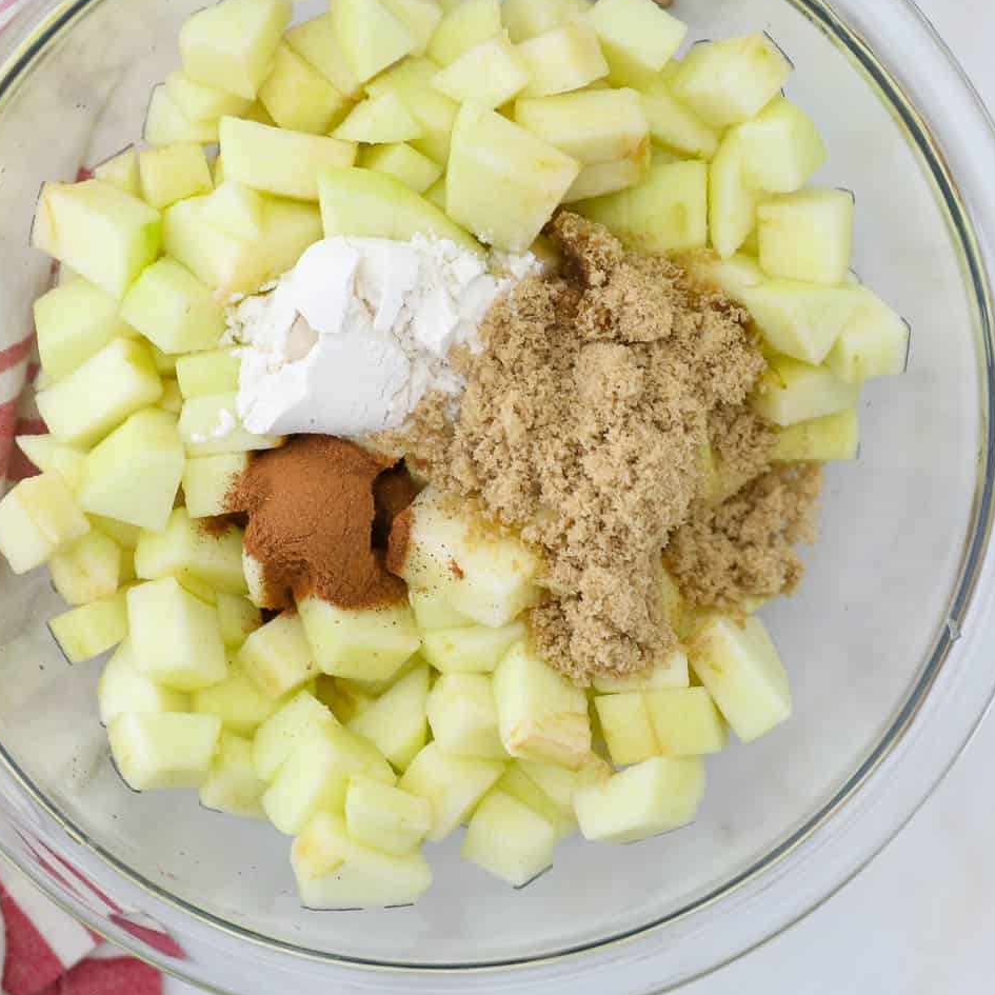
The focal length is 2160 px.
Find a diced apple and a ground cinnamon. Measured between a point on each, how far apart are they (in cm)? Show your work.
Diced apple: pixel (381, 209), depth ≈ 45.3 cm
Ground cinnamon: pixel (321, 521), depth ≈ 44.8 cm
Offset in the image plane ≈ 6.7 cm
Depth offset = 45.3 − 44.8 = 0.5 cm
Distance = √(offset in the image plane² + depth offset²) = √(6.7² + 0.5²) = 6.7 cm
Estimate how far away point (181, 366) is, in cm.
46.2
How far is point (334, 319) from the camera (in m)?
0.445
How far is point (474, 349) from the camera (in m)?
0.458
